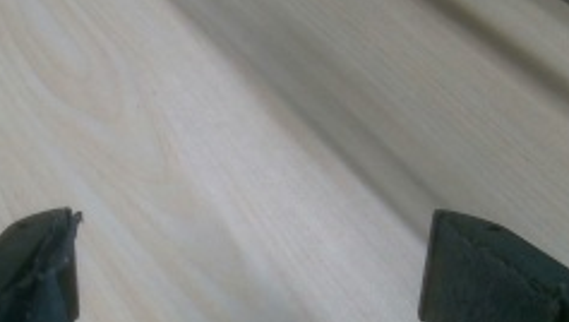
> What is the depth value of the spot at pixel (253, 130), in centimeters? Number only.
17.2
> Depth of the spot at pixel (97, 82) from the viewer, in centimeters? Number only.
18.0
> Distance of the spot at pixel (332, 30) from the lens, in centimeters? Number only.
19.5
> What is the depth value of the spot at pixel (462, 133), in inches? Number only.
6.9
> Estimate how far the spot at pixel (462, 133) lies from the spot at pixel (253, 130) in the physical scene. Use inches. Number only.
2.6
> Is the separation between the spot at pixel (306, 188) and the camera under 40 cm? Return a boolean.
True
